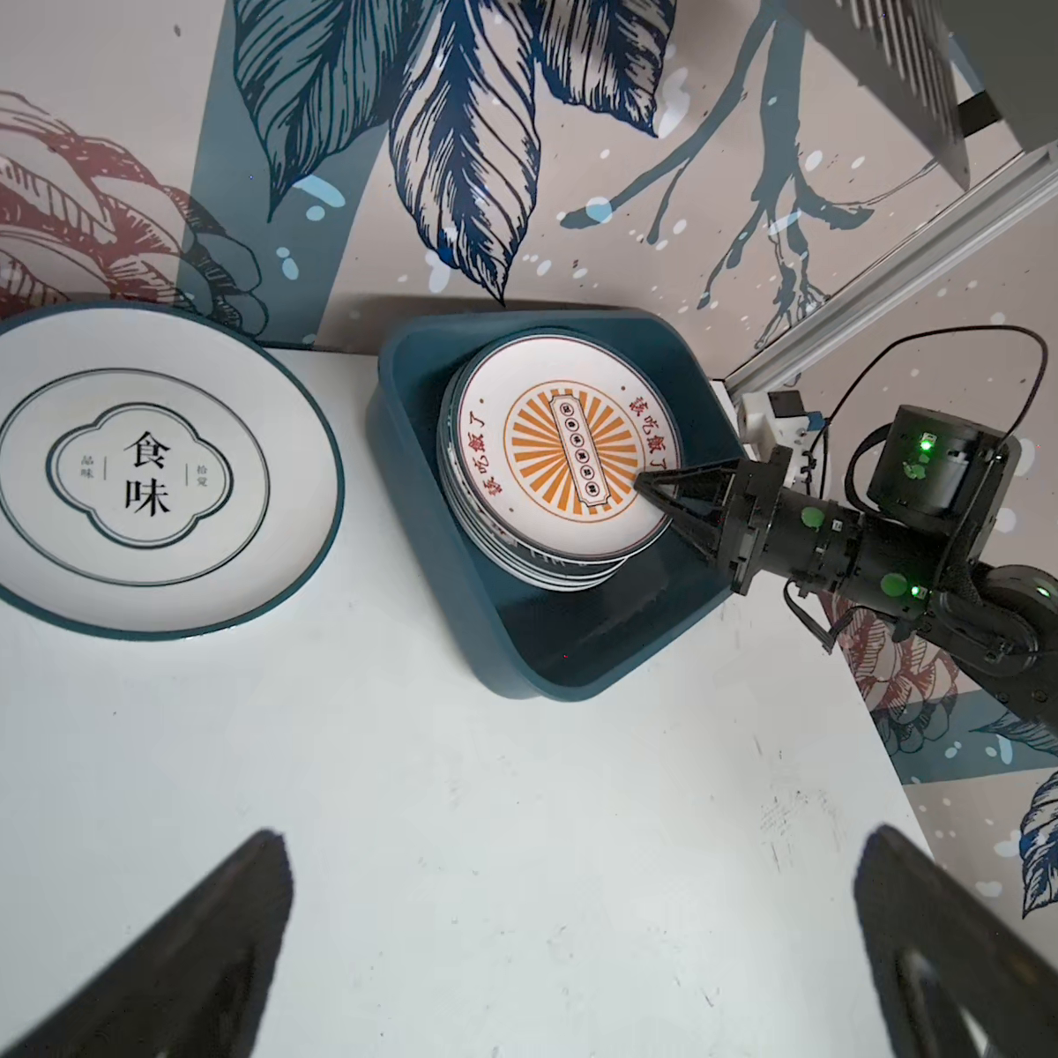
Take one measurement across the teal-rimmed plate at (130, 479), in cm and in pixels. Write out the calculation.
Physical size ≈ 17.3 cm
Edge pixels: (127, 304), (127, 637)
Size in pixels = 637 - 304 = 333 px
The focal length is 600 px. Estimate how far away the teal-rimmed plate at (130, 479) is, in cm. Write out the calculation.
Distance from the camera = focal length * physical size / size in pixels = 600 * 17.3 / 333 = 31.2 cm
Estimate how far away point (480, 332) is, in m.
0.42
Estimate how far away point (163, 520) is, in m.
0.31
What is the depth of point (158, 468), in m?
0.32
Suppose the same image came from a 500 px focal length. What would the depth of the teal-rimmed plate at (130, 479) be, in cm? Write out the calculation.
Distance from the camera = focal length * physical size / size in pixels = 500 * 17.3 / 333 = 26.0 cm
